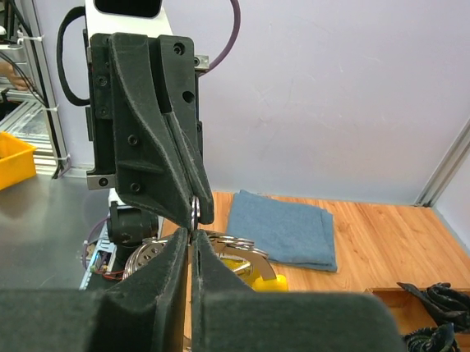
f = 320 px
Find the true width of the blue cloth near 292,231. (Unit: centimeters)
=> 23.8 centimeters.
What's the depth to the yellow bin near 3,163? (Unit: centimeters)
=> 74.7 centimeters.
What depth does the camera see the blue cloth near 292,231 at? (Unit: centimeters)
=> 72.4 centimeters.
